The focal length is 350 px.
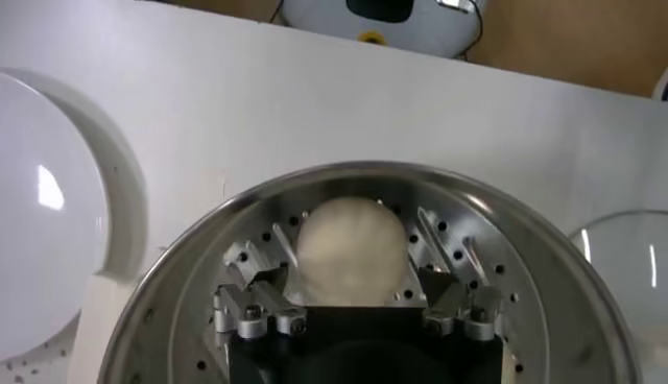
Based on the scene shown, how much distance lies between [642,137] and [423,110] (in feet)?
0.878

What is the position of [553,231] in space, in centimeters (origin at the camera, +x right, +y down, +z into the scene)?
(11.3, 1.8, 18.0)

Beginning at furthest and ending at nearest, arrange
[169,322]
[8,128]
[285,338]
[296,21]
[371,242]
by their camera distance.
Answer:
[296,21] > [8,128] > [169,322] > [371,242] > [285,338]

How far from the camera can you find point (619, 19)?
1192 mm

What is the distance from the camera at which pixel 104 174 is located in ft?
1.251

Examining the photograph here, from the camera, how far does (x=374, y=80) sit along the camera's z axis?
393 millimetres

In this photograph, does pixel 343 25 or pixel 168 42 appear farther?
pixel 343 25

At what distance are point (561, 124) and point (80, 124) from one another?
547 millimetres

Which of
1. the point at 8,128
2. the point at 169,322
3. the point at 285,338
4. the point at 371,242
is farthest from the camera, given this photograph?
the point at 8,128

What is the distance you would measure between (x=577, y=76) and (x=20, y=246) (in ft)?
4.993

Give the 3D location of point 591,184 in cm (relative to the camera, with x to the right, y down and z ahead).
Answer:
(30.1, -1.4, 40.8)

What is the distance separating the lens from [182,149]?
0.383 meters

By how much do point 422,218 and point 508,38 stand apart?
120.9 centimetres

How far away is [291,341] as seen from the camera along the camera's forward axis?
0.143 m

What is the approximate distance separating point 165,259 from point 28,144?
1.057ft

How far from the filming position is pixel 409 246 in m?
0.255

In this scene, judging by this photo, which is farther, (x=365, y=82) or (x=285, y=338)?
(x=365, y=82)

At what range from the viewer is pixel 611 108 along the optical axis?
409mm

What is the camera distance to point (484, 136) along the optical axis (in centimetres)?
40.0

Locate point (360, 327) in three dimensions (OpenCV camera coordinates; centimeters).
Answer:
(1.0, 5.8, 15.3)

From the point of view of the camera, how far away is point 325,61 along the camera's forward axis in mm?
389

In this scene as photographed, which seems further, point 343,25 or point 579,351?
point 343,25

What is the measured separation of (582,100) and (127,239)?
552 millimetres
